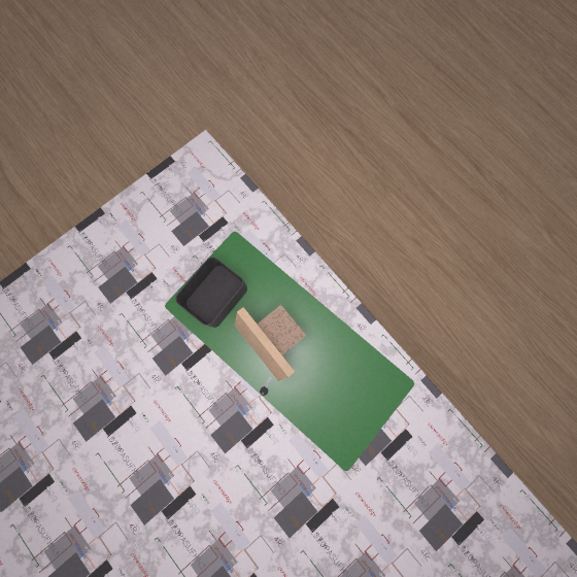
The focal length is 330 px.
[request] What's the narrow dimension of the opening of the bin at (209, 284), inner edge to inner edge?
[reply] About 0.10 m.
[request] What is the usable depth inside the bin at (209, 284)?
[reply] About 0.07 m.
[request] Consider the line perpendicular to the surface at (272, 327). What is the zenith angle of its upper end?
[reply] About 0°.
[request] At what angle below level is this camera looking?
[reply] About 80°.
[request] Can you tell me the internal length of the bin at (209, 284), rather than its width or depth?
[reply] About 0.13 m.
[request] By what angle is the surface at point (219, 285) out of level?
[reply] About 0°.
